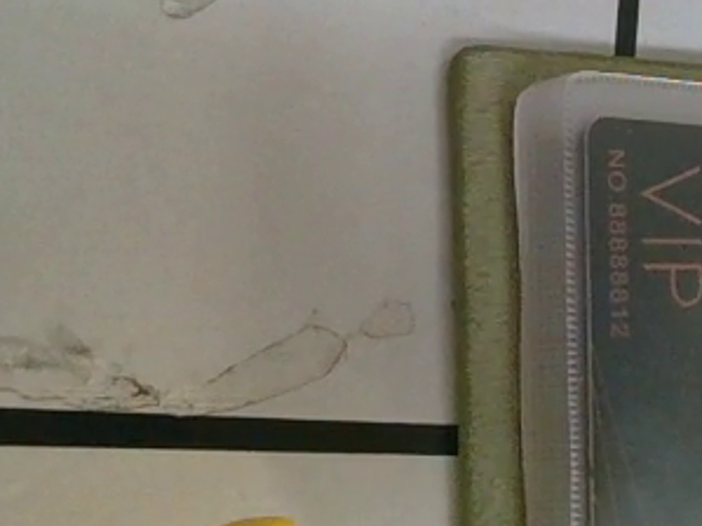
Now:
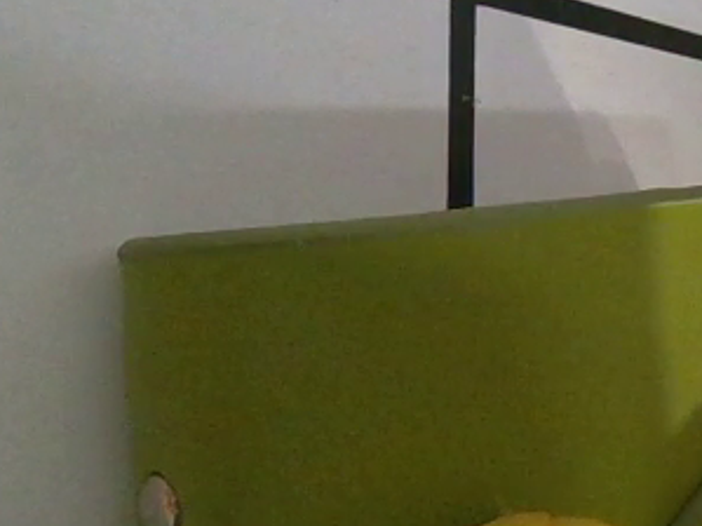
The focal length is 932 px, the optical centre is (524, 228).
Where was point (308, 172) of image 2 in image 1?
out of view
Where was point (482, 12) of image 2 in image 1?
out of view
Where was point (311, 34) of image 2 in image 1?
out of view
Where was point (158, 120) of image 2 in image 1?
out of view
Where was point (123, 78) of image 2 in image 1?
out of view
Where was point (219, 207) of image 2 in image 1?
out of view
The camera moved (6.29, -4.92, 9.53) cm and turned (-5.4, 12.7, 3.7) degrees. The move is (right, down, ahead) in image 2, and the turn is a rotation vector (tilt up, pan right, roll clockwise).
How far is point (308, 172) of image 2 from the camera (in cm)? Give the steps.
Same point in image 1: out of view, so can't triangulate
Estimated depth: about 9.7 cm
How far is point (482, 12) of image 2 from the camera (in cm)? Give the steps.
Same point in image 1: out of view, so can't triangulate
Estimated depth: about 11.3 cm
